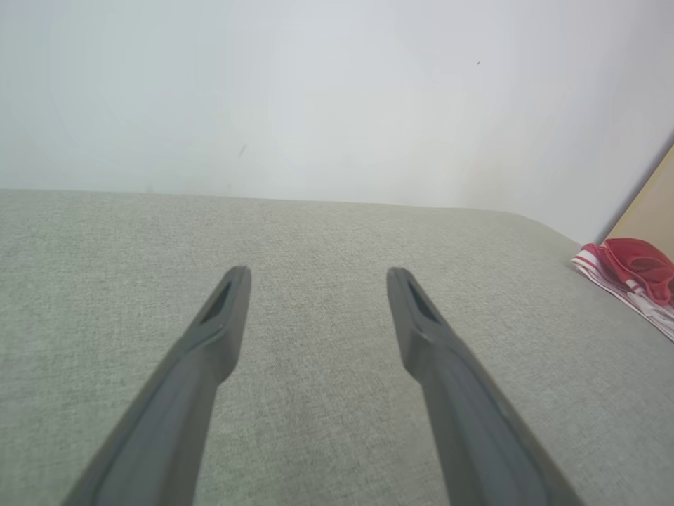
I wonder if the point at column 561, row 444 is further away from the camera than the plain white wall at pixel column 278, row 91. True or false?
False.

Estimate the distance from the camera to the point at column 313, row 36. Tell me briefly.
About 46.5 cm.

Find the distance between the point at column 565, row 111 and the camera. Answer in a sentence.
That's 80.7 cm.

which one is more distant the point at column 18, row 413 or the point at column 299, row 107
Answer in a sentence.
The point at column 299, row 107 is more distant.

Need depth of the point at column 627, row 197 from the camera. Answer in a sentence.
The point at column 627, row 197 sits about 117.5 cm away.

Under 18 cm from the camera, the point at column 60, row 172? True or false?
False.

